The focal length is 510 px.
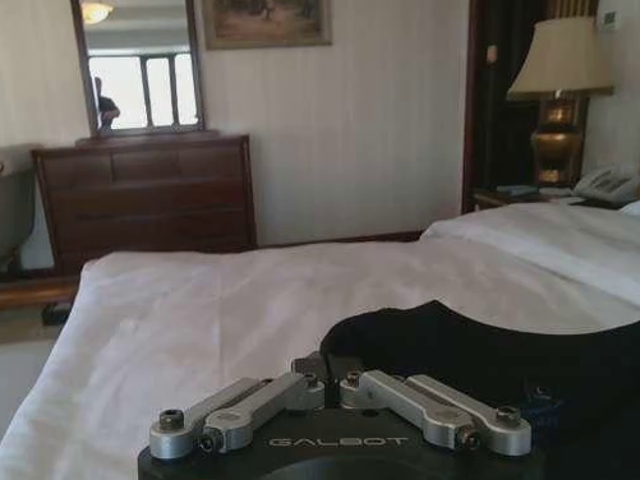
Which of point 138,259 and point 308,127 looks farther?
point 308,127

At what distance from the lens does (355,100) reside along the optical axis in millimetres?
3302

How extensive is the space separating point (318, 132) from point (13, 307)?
2.326 m

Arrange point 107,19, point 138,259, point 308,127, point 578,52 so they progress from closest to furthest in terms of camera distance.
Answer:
point 138,259
point 578,52
point 107,19
point 308,127

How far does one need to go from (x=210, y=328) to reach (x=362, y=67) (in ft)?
8.922

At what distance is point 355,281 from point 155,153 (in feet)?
6.149

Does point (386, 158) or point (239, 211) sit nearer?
point (239, 211)

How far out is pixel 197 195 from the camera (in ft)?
9.050

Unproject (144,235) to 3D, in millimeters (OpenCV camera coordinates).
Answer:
(-969, -25, 2735)

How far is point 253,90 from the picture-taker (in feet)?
10.297

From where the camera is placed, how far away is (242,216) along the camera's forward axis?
2.847 m

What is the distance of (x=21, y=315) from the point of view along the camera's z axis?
2603 millimetres

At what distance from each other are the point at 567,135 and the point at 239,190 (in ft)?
5.373

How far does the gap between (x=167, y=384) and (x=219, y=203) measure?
2136 millimetres

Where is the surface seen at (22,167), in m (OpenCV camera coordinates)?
(-1.496, -0.363, 2.451)

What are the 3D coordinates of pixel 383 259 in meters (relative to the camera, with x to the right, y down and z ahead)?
(0.166, 0.052, 1.340)

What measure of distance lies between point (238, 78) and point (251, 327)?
2.507 m

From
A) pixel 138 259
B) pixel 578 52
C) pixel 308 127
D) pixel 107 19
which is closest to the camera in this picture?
pixel 138 259

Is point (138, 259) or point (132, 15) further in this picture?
point (132, 15)

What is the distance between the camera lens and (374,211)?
3515mm

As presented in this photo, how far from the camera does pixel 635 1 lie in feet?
6.875

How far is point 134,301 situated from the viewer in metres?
1.066

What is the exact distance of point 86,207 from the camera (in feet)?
8.640
